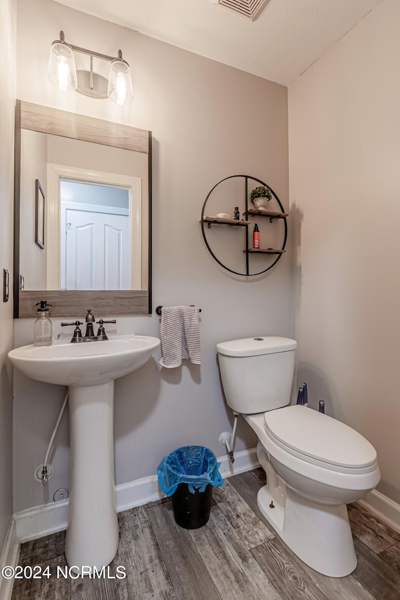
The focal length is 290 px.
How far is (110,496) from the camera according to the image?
116 centimetres

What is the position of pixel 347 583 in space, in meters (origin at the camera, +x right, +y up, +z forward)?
(0.54, -1.04, 1.05)

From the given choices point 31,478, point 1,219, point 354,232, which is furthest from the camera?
point 354,232

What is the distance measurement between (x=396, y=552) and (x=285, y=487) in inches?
18.9

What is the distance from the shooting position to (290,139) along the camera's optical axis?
1.90m

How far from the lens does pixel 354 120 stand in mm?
1487

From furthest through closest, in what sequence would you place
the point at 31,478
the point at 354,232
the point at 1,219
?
the point at 354,232
the point at 31,478
the point at 1,219

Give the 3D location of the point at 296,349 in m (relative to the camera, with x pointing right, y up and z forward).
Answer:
(0.58, -0.29, 1.72)

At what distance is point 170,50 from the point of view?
1561mm

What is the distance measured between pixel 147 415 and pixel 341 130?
1.84m

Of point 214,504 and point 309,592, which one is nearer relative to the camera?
point 309,592

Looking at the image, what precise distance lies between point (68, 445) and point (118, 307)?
0.67 meters

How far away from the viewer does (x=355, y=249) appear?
4.91 ft

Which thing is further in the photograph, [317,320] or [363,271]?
[317,320]

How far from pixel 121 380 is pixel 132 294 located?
1.43 ft

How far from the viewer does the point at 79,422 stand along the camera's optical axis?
43.8 inches

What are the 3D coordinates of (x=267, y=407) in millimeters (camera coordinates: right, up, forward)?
(356, -566, 1507)

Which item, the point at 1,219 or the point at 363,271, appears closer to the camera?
the point at 1,219

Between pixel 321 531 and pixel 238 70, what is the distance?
2.38 metres

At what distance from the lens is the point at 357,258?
4.89 ft

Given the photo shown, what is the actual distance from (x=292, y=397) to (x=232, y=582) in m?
1.06

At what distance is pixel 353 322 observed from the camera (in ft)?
4.96

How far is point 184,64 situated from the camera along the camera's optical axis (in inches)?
62.7
